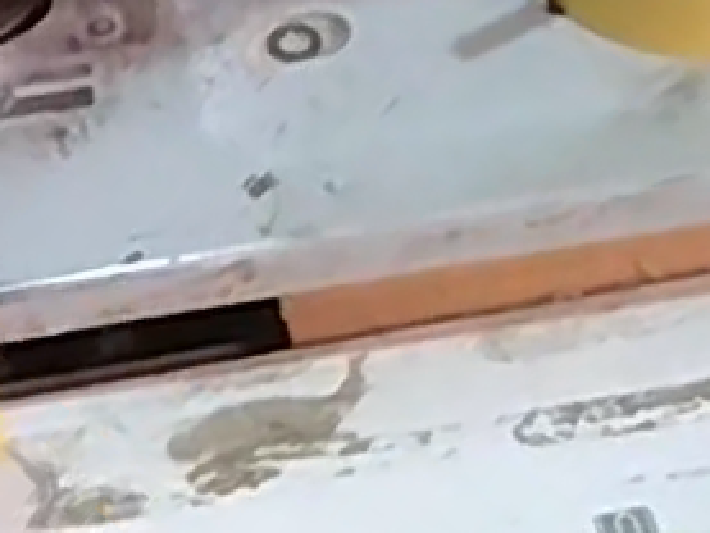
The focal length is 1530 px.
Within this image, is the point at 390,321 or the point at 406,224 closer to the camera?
the point at 406,224

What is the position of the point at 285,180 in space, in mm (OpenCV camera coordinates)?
(-17, -21, 369)

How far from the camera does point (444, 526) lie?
0.369m

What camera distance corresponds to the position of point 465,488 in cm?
37.7

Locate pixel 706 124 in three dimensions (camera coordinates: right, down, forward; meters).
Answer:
(0.084, -0.034, 0.375)

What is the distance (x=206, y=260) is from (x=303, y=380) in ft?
0.175

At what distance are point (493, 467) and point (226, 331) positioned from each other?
0.263ft

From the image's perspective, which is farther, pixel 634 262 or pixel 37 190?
pixel 634 262

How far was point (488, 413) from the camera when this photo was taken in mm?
390

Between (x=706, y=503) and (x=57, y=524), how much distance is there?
6.17 inches

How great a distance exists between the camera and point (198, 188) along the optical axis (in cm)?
37.0

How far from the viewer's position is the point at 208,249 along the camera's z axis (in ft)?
1.180

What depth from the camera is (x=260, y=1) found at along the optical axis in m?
0.412

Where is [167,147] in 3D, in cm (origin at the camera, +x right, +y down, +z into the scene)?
(-4.7, -3.0, 38.0)

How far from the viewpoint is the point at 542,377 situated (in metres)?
0.396

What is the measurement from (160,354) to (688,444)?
0.447 feet

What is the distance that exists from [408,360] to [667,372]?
6.6 cm

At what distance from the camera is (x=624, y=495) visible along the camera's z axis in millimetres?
374

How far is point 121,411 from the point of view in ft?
1.286

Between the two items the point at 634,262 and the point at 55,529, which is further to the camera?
the point at 634,262
